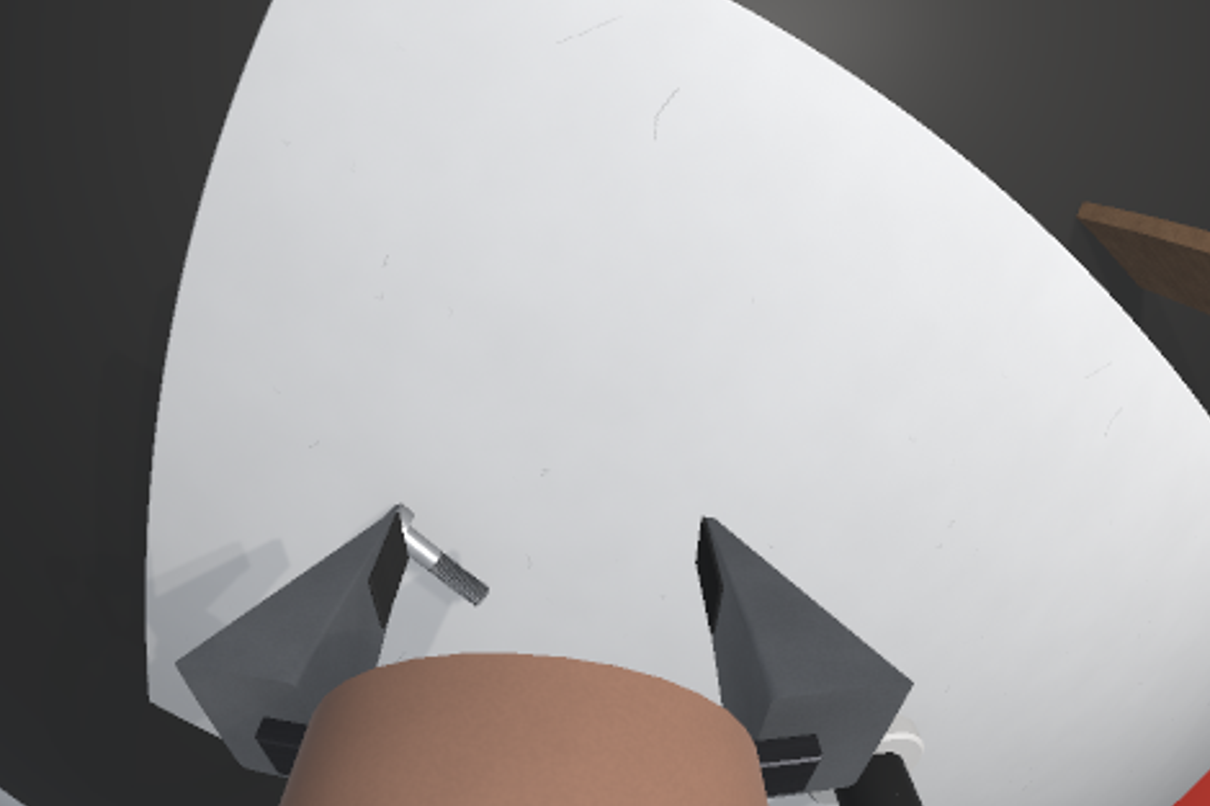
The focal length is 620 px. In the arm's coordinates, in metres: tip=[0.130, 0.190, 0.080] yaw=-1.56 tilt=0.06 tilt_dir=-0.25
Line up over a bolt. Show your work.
Bolt: at (438, 560)
Where the gripper would land: (559, 395)
Gap right in the picture: about -0.057 m
Gap up in the picture: about -0.075 m
Picture right, in the arm's axes = (cos(yaw), sin(yaw)) = (cos(-1.56), sin(-1.56)) = (0.011, -1.000)
Picture up, in the arm's axes = (-sin(yaw), cos(yaw)) = (1.000, 0.011)
Move = gap right * picture right + gap up * picture up = -0.057 * (0.011, -1.000) + (-0.075) * (1.000, 0.011) = (-0.076, 0.056) m
Goal = tip + move = (0.130, 0.190) + (-0.076, 0.056) = (0.054, 0.246) m
Distance to move = sqrt((-0.076)^2 + 0.056^2) = 0.094 m
Lined up before moving (within 0.02 m)? 0.094 >= 0.02, so no
